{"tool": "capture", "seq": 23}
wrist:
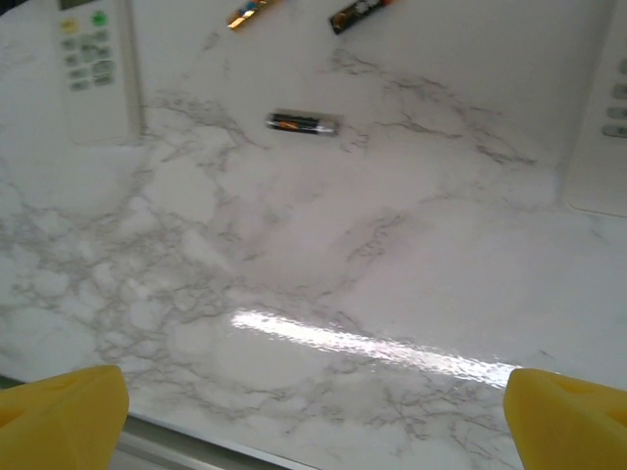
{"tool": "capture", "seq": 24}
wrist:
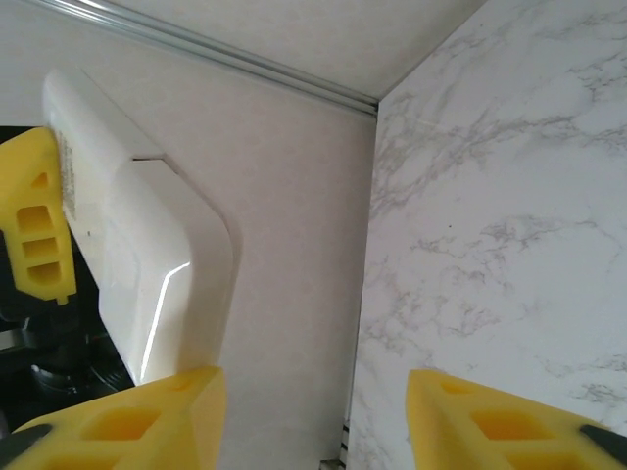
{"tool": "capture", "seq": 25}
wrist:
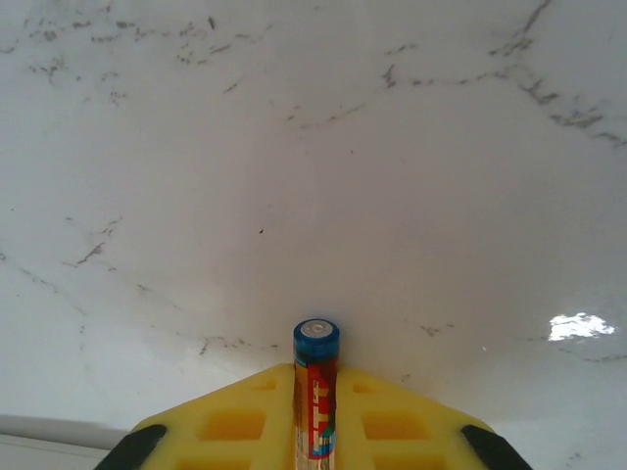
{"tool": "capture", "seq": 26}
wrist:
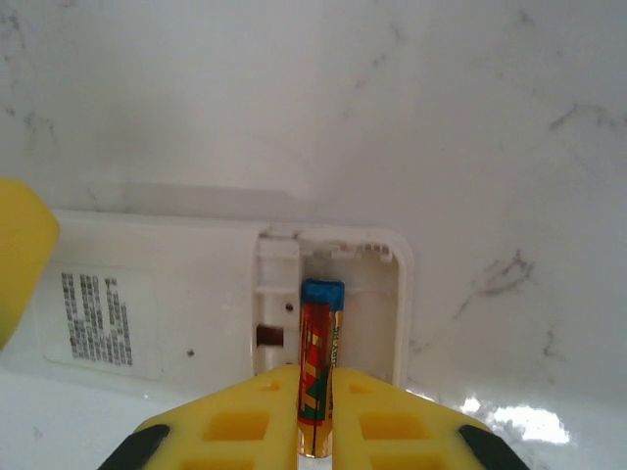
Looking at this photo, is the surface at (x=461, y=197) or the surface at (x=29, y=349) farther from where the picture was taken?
The surface at (x=29, y=349).
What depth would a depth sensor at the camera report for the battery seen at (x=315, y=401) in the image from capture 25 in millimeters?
86 mm.
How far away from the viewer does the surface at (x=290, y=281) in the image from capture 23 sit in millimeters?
247 mm.
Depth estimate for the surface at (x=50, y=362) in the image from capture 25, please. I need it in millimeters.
126 mm.
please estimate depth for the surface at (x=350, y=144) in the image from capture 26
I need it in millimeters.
96 mm.
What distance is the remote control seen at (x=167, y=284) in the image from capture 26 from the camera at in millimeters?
97 mm.
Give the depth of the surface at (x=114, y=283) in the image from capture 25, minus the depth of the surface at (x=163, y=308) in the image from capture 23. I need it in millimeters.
-175 mm.
